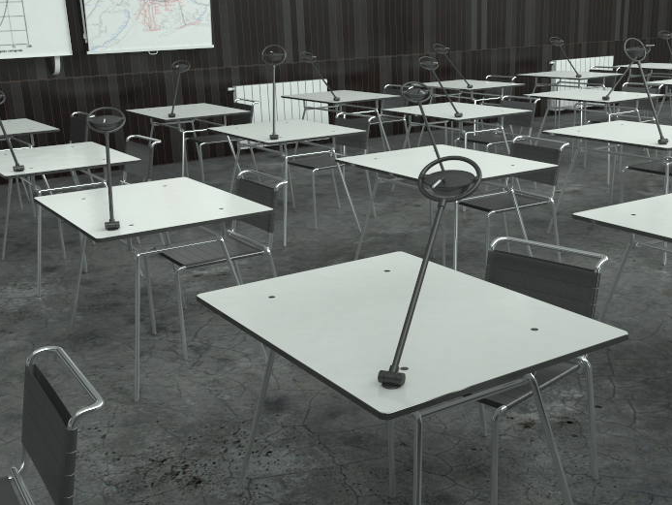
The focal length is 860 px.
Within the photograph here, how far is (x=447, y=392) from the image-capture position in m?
1.71

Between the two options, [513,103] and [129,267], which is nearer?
[129,267]

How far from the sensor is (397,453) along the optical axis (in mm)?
2809

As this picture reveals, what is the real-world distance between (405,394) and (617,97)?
5653 millimetres

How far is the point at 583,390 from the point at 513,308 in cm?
120

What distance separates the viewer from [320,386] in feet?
10.9

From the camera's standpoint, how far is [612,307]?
4.02m

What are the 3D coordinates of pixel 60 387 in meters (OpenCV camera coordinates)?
(-1.08, 0.53, 3.40)

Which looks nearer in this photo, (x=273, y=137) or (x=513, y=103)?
(x=273, y=137)

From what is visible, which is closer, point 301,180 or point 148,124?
point 301,180

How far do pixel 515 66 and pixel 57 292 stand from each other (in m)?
7.31

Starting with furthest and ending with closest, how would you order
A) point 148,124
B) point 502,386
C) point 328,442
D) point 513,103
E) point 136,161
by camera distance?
1. point 148,124
2. point 513,103
3. point 136,161
4. point 328,442
5. point 502,386

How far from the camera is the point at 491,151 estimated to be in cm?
838

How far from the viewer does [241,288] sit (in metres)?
2.39

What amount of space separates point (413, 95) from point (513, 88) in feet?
22.2

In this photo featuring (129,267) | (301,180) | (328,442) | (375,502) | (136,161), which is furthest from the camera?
(301,180)

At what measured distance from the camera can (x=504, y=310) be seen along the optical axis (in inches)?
84.5

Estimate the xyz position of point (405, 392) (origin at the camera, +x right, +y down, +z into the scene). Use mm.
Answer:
(139, 278, 1720)

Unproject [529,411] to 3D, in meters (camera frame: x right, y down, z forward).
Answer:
(0.69, 0.56, 3.05)

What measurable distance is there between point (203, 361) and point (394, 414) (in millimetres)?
2063

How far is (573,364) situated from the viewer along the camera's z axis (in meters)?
2.41

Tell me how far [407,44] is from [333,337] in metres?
7.90

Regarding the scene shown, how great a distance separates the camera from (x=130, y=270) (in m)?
4.88
